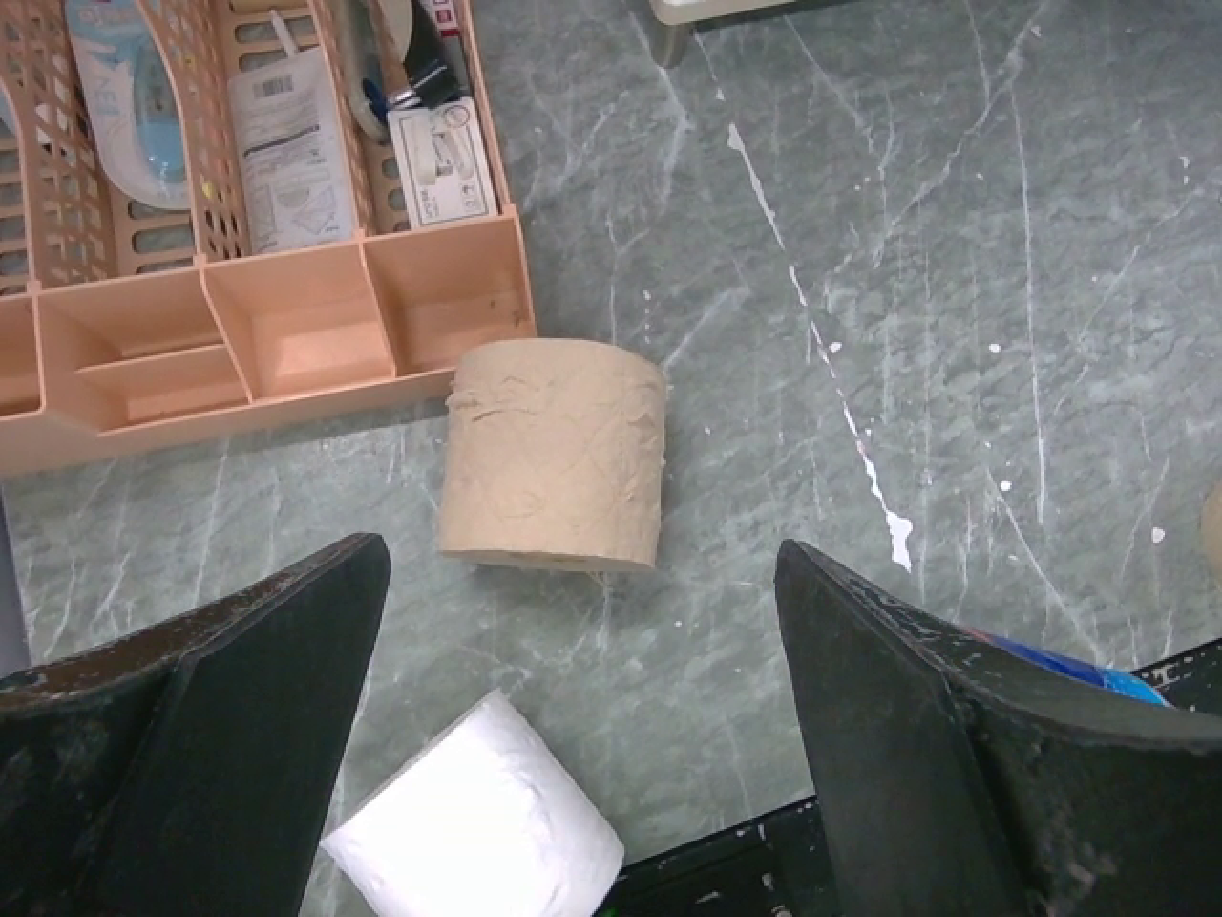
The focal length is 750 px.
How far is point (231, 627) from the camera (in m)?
0.093
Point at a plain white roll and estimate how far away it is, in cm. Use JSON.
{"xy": [482, 830], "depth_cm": 32.4}
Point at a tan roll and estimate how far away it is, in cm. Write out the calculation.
Position in the image: (558, 421)
Endpoints: (448, 449), (662, 459)
Apparent size = sqrt((662 - 448)**2 + (459 - 449)**2) = 214 px
Actual size ~ 10.9 cm
Distance from the camera = focal length * actual size / apparent size = 750 * 10.9 / 214 = 38.2 cm
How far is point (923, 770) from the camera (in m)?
0.081
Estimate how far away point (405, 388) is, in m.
0.438
